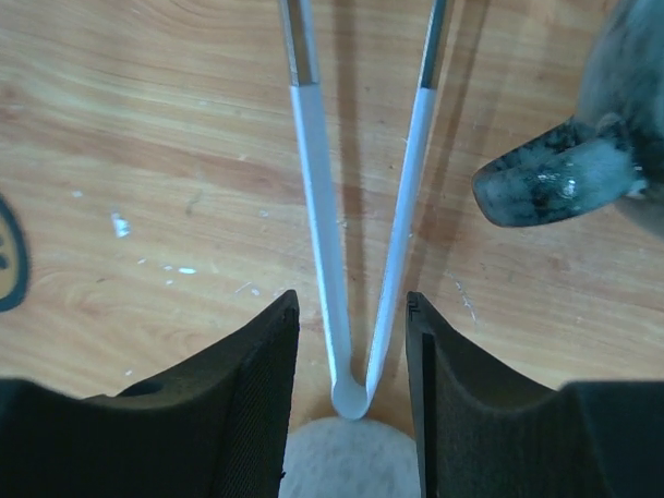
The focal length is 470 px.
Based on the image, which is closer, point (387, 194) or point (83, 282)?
point (387, 194)

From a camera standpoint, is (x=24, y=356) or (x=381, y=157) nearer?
(x=381, y=157)

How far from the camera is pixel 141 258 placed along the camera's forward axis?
9.90 inches

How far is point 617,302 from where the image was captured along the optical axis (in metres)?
0.185

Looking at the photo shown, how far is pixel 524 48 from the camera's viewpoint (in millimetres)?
171

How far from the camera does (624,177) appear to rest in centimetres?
10.7

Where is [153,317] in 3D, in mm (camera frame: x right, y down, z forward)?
(-95, 37, 260)

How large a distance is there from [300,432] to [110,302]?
0.128 meters

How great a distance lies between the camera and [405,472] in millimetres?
187

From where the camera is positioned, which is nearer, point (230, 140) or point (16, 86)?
point (230, 140)

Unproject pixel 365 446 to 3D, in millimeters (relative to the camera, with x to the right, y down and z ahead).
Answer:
(15, 82, 194)

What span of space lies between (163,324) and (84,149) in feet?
0.318

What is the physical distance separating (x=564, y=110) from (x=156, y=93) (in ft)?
0.586

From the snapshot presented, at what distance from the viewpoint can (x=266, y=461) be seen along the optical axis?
4.01 inches

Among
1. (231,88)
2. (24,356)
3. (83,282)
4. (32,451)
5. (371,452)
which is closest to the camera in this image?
(32,451)

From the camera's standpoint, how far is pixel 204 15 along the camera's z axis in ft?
0.677

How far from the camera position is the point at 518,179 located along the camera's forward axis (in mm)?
115

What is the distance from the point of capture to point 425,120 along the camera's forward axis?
7.37 inches

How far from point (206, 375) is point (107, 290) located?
0.670 ft

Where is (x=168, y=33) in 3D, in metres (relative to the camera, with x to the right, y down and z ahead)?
(-0.072, -0.096, 0.213)

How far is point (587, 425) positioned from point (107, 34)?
9.91 inches

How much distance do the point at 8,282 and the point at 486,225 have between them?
267 millimetres

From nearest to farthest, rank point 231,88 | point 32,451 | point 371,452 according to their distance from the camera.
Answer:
point 32,451 < point 371,452 < point 231,88
